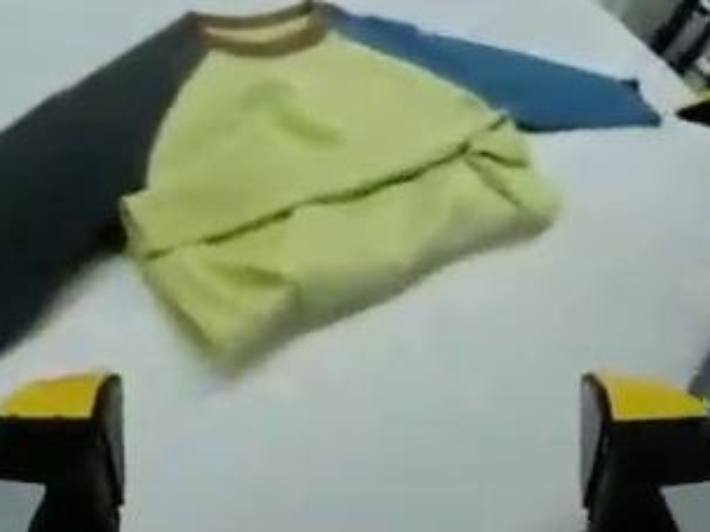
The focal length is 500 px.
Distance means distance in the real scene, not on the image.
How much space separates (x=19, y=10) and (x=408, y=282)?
39.4cm

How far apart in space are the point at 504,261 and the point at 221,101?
0.225m

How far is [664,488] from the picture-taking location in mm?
72

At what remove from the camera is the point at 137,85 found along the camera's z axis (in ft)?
1.020

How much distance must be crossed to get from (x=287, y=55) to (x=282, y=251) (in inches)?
7.95

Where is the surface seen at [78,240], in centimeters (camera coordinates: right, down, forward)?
(-14.9, -0.8, 23.9)

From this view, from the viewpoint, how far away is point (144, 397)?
217 mm

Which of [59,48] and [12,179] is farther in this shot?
[59,48]

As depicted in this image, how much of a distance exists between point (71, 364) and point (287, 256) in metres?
0.124

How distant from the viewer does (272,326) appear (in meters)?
0.241

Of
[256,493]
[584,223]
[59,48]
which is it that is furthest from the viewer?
[584,223]

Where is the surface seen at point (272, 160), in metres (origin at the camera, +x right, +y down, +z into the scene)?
(-0.052, -0.066, 0.307)

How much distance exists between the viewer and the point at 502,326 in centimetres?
30.2

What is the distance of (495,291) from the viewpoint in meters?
0.315

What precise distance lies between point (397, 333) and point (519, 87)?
1.030 feet

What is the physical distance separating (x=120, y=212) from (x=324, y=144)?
0.148 m

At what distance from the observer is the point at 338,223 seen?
0.287 metres

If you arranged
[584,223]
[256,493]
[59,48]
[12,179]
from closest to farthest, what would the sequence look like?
[256,493], [12,179], [59,48], [584,223]

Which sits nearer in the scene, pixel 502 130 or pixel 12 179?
pixel 12 179

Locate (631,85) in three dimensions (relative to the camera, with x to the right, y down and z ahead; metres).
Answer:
(0.378, -0.227, 0.565)

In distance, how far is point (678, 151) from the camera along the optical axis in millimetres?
518

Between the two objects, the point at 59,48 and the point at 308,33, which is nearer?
the point at 59,48

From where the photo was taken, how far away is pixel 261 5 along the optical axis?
1.357ft
